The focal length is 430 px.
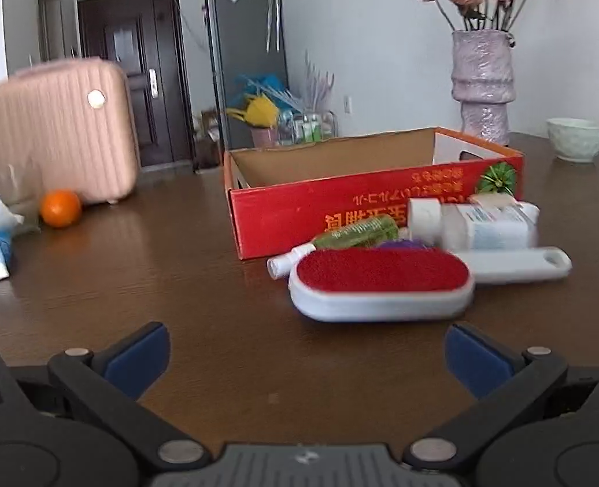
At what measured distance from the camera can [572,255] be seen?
1.143ft

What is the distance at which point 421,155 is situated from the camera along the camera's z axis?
651 mm

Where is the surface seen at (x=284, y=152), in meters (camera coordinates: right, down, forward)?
(-0.022, -0.131, 0.617)

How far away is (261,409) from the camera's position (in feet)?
0.76

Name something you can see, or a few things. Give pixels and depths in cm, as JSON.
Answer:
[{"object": "brown table", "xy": [139, 296], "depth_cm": 36.9}, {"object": "pink case", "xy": [52, 134], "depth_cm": 59.0}, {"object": "pale bowl", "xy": [575, 140], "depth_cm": 62.7}, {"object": "red cardboard box", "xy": [312, 215], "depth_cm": 42.0}, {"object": "white pill bottle", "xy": [480, 224], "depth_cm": 33.7}, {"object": "green spray bottle", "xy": [358, 232], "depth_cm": 39.1}]

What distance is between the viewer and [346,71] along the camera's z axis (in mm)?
2031

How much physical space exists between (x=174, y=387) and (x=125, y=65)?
485.8cm

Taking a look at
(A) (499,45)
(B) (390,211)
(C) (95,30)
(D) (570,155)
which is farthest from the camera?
(C) (95,30)

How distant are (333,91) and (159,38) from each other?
3005 mm

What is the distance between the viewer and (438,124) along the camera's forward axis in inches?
54.27

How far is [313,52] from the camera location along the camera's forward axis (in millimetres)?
2458

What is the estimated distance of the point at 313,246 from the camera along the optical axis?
0.37 meters

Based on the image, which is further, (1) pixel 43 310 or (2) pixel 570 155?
(2) pixel 570 155

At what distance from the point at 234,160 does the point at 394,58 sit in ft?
4.05

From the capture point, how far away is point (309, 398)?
237 mm

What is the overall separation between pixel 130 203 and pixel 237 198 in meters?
0.34

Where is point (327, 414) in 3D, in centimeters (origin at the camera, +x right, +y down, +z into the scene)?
(1.5, 9.4, 22.4)
